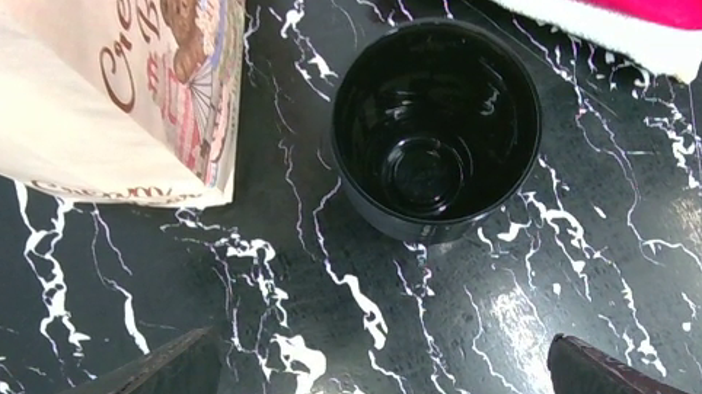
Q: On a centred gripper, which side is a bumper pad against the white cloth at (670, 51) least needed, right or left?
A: left
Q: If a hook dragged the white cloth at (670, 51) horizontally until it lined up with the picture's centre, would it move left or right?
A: left
